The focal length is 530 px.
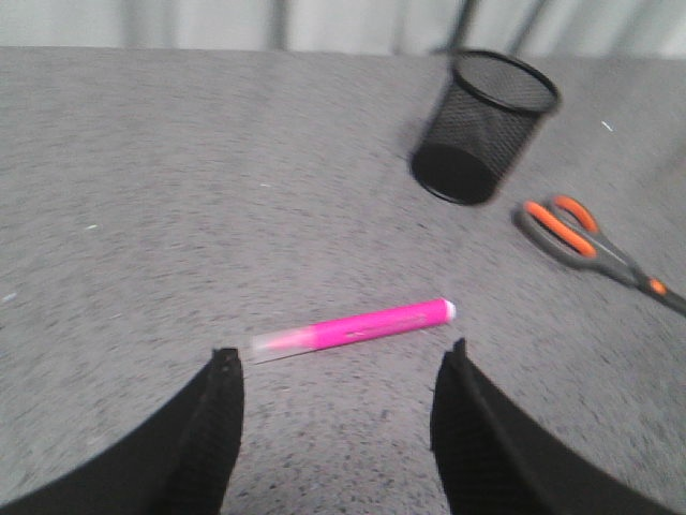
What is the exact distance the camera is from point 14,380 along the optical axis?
0.846 ft

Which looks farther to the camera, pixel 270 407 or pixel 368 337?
pixel 368 337

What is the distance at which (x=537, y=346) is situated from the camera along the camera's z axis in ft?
1.142

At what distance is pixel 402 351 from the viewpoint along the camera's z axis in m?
0.321

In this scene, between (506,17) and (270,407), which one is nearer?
(270,407)

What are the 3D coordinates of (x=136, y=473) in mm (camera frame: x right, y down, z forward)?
(-26, 30, 67)

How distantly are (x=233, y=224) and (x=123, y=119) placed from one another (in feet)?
0.444

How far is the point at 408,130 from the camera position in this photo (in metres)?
0.498

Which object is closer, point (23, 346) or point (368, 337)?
point (23, 346)

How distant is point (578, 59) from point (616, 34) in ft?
0.302

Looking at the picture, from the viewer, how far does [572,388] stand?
330mm

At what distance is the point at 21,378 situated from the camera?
0.851ft

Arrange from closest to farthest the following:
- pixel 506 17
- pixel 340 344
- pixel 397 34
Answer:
pixel 340 344 < pixel 397 34 < pixel 506 17

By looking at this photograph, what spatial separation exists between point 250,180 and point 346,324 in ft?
0.482

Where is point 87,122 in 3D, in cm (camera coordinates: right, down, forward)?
(-19.2, -8.5, 39.9)

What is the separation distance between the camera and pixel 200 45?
1.684ft

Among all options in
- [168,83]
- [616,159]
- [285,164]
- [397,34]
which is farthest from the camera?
[397,34]

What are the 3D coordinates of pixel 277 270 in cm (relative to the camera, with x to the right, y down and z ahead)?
(-4.3, 2.2, 34.3)

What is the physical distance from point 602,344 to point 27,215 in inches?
15.02

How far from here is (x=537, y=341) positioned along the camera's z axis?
0.350 m

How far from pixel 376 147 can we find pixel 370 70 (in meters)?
0.140

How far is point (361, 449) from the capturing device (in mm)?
273
